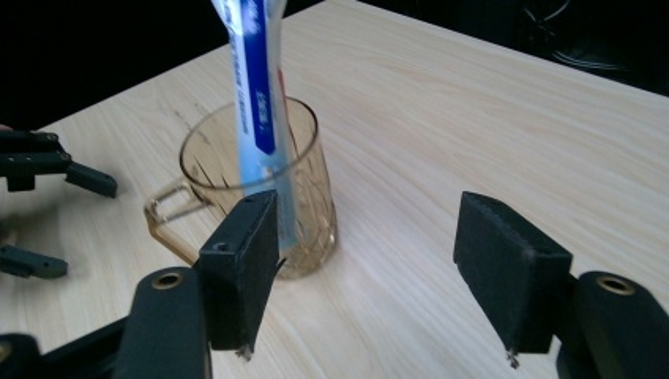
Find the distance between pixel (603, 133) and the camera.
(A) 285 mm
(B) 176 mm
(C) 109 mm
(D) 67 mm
A

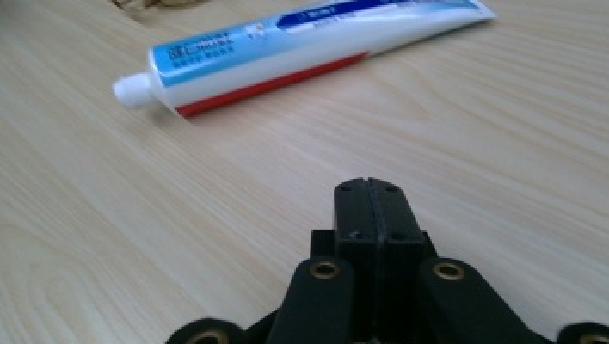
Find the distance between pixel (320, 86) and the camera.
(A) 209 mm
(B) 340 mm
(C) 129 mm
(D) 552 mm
A

